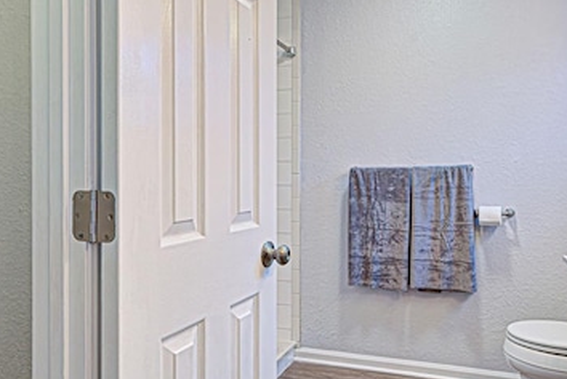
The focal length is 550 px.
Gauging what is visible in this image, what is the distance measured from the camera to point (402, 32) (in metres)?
2.91

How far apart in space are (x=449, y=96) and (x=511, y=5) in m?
0.53

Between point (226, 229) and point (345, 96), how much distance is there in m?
1.98

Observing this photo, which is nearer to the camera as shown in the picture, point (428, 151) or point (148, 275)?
point (148, 275)

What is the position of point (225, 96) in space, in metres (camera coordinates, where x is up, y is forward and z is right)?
(0.21, 1.22, -0.13)

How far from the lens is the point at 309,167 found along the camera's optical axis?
314cm

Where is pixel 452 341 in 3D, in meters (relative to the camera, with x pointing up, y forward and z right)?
(-0.79, 2.88, 0.88)

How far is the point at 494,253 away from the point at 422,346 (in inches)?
24.5

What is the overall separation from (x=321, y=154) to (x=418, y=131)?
56cm

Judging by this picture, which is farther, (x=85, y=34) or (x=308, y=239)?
(x=308, y=239)

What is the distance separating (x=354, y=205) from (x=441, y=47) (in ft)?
3.11

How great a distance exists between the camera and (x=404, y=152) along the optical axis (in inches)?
115

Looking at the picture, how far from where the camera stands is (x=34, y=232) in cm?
96

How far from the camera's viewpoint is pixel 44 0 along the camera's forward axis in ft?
3.03

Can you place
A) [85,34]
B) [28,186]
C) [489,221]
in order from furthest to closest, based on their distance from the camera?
1. [489,221]
2. [28,186]
3. [85,34]

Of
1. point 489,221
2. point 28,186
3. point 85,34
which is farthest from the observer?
point 489,221

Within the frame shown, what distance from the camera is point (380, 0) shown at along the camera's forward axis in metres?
2.94

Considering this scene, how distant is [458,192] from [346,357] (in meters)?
1.11

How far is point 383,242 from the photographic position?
114 inches

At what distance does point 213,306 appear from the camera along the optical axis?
1166 mm

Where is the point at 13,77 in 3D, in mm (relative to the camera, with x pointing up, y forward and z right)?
(340, 1628, -817)

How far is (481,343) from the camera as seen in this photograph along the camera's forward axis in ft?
9.29

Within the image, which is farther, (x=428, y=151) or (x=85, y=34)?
(x=428, y=151)
